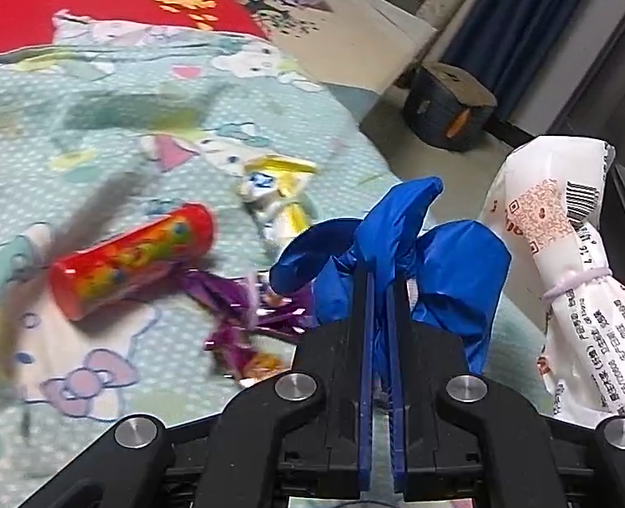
The 3D distance between point (26, 434) and point (574, 122) comes to 198 centimeters.
Point (574, 122) sits deeper in the scene than point (370, 254), by 159 centimeters.
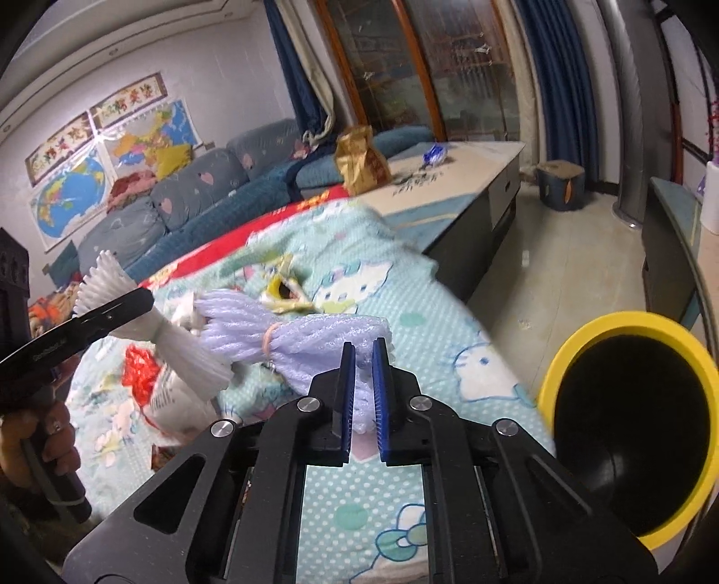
The 3D distance between point (220, 87) and point (547, 86) comes to 321 centimeters.
Point (264, 161) sits deeper in the scene than point (331, 104), by 36 centimeters.
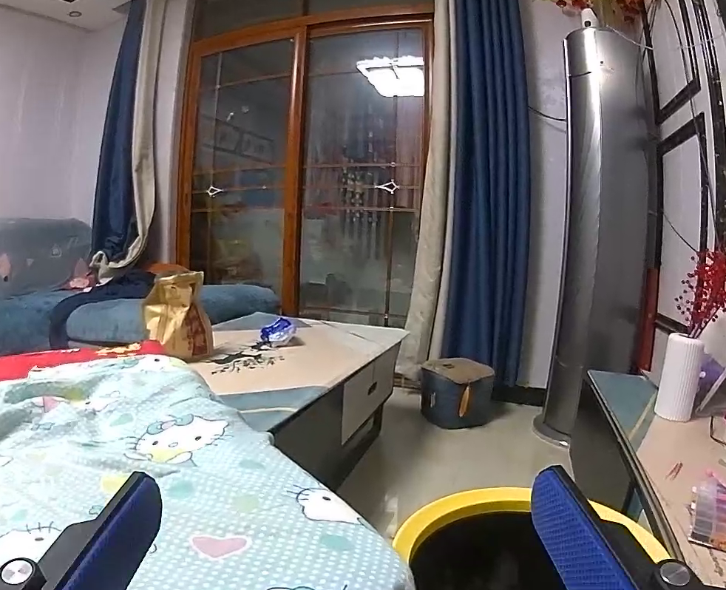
The 3D distance between point (254, 54) and point (429, 37) comes to 113 centimeters.
Point (453, 88) sits deeper in the scene than point (619, 202), by 42 centimeters.
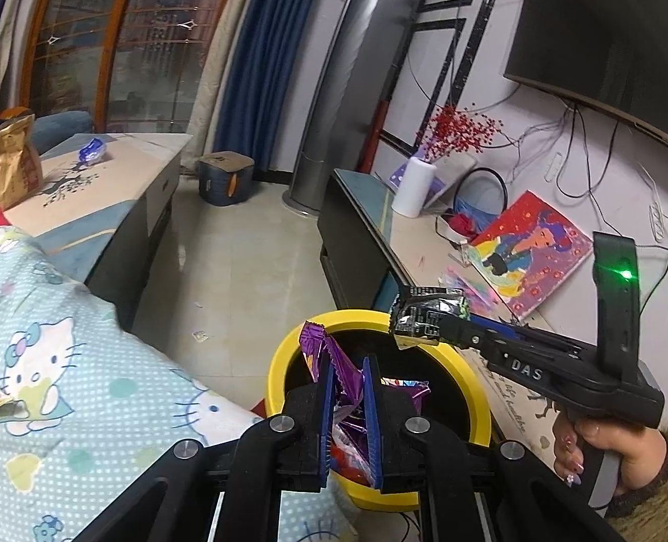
The 3D distance between point (319, 118) and point (517, 415) comes to 164 centimeters.
Point (221, 64) sits deeper in the scene than point (552, 354), by 129 centimeters.
